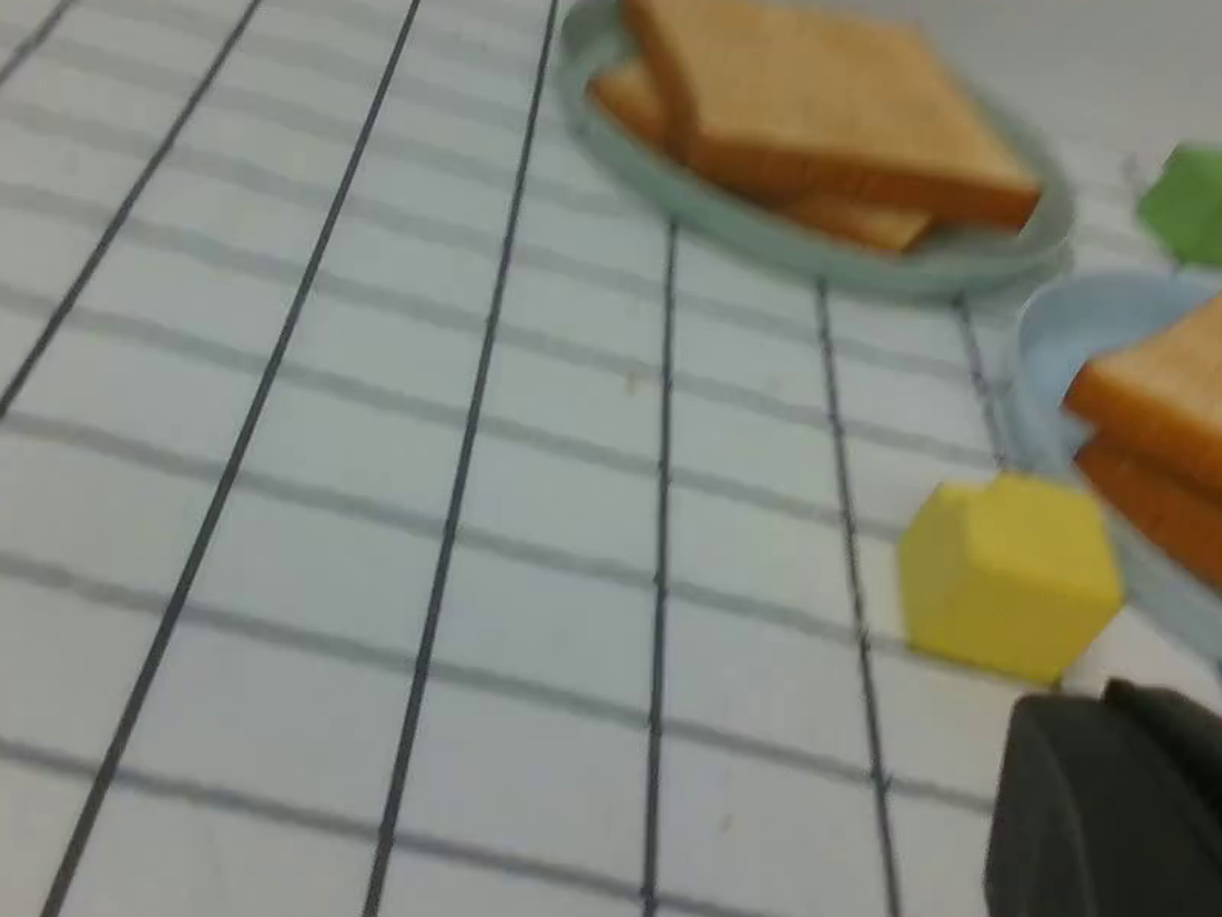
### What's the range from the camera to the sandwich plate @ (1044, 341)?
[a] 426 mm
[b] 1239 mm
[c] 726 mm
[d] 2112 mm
a

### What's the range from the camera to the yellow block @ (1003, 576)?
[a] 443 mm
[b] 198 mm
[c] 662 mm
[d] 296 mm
d

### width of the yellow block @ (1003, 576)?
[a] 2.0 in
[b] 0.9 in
a

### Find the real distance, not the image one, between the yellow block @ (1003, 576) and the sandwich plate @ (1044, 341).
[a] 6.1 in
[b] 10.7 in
a

